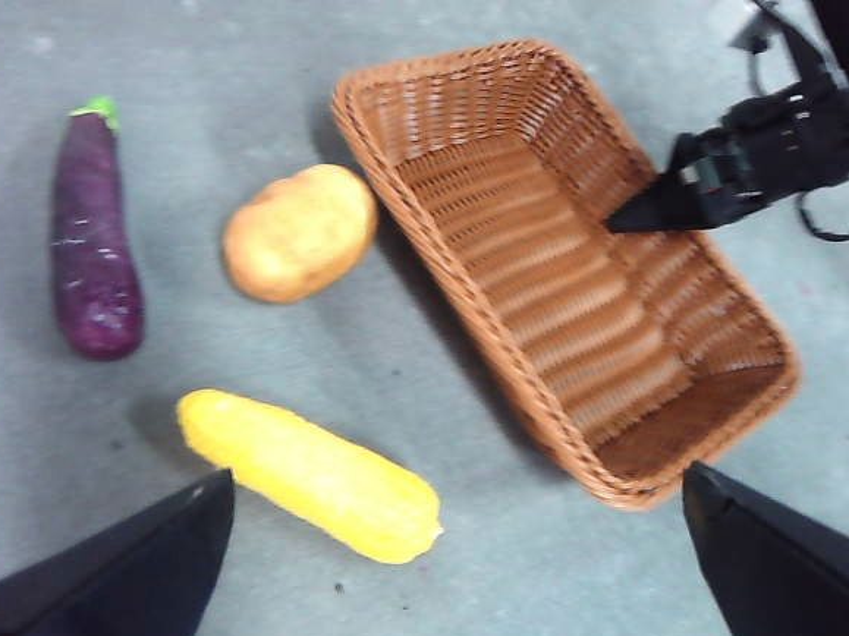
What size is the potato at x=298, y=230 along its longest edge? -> 9.4 cm
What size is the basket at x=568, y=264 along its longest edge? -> 30.6 cm
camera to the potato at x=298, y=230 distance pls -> 34.7 cm
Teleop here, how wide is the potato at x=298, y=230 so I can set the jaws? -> 6.2 cm
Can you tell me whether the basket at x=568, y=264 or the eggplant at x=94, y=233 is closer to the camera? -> the eggplant
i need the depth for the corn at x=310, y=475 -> 30.7 cm
